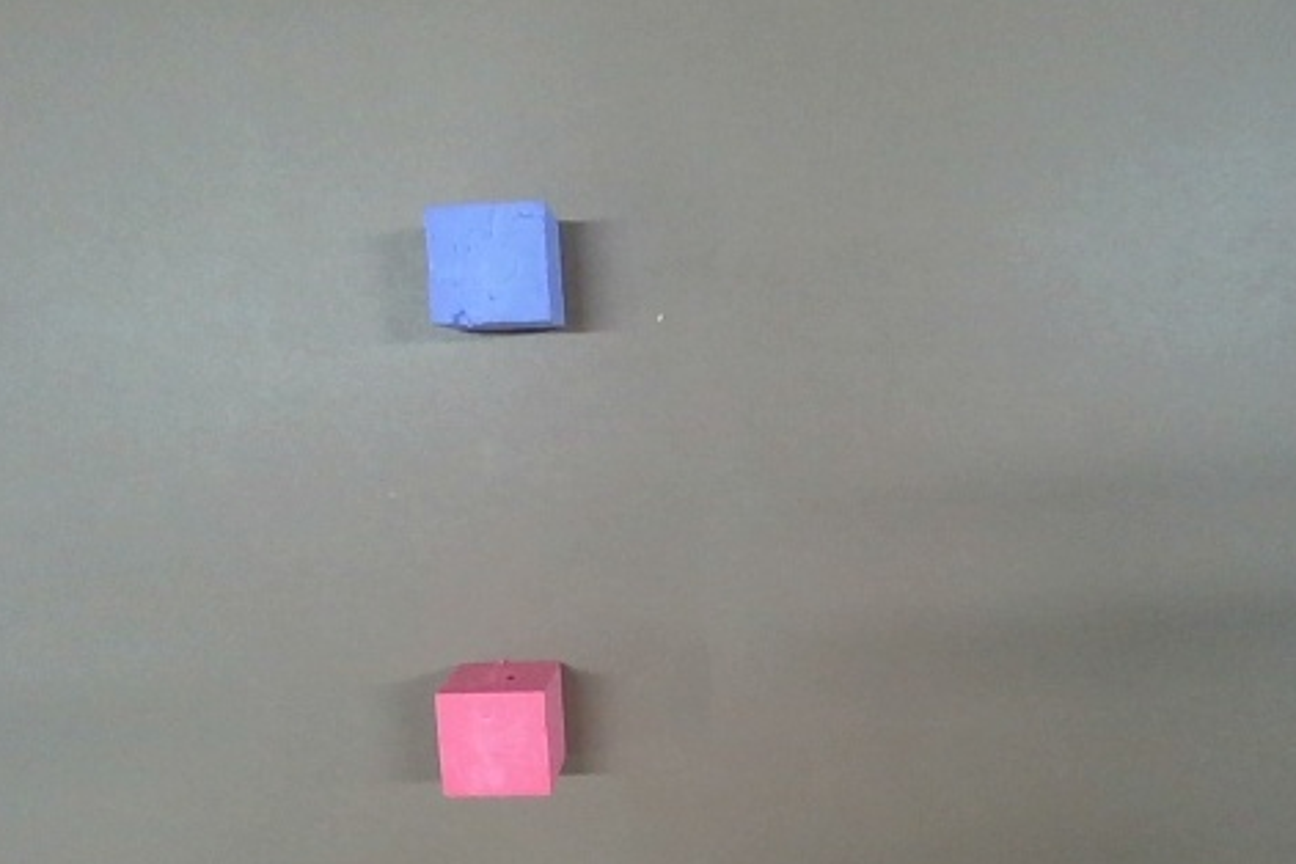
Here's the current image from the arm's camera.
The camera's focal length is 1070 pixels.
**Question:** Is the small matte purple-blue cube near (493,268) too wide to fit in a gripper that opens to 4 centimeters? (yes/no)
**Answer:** Yes.

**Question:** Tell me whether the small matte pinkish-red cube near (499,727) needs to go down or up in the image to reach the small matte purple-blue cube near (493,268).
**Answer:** Up.

